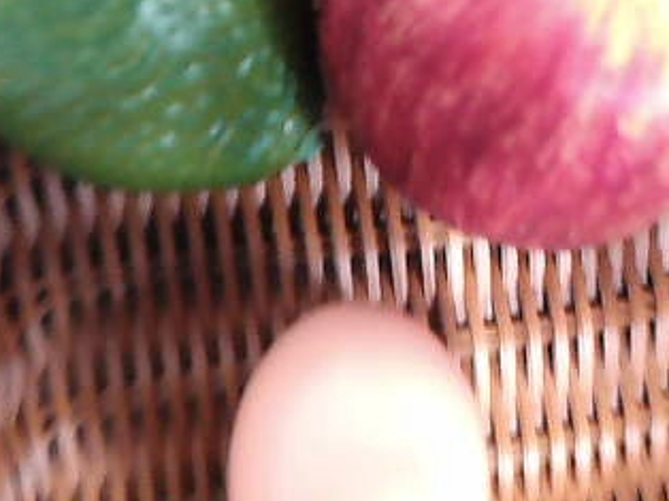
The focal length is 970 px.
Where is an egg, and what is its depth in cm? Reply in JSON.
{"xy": [356, 459], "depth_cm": 14.6}
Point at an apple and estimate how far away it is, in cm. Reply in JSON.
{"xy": [574, 30], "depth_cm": 10.9}
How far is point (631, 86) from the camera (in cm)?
11.1
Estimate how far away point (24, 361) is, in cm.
17.6
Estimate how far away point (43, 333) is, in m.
0.176
